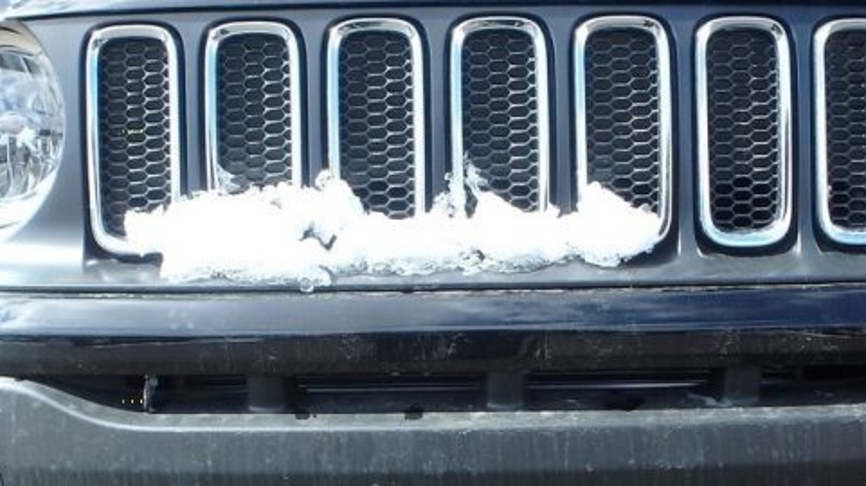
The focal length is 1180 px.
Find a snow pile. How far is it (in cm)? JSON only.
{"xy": [375, 238], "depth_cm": 141.6}
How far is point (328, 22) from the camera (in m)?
1.445
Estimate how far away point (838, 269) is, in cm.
143.2
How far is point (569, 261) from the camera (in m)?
1.420
